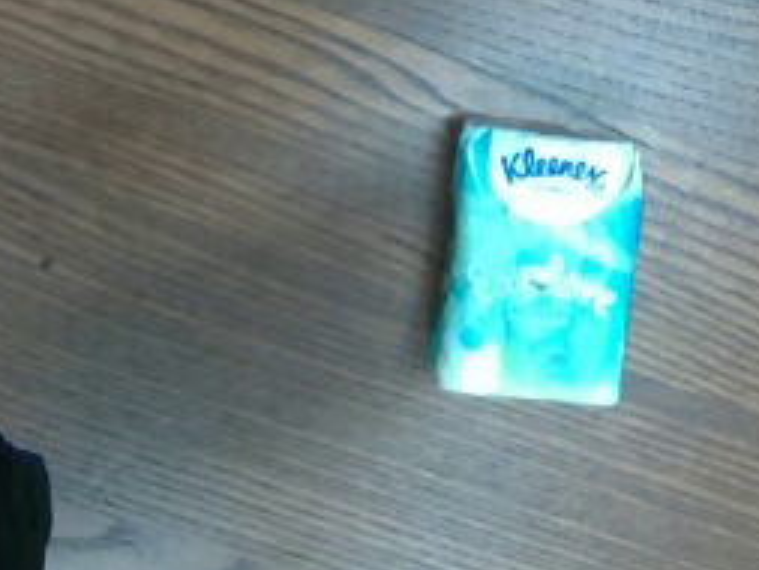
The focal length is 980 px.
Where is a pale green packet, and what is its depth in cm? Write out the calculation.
Pixel: (535, 319)
Edges: (526, 397), (554, 137)
Span in pixels = √((554 − 526)² + (397 − 137)²) = 262 px
True span ≈ 7.2 cm
Depth = focal length × true span ÷ span in pixels = 980 × 7.2 ÷ 262 = 26.9 cm
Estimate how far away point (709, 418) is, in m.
0.308
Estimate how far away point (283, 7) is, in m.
0.284
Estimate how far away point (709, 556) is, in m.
0.310
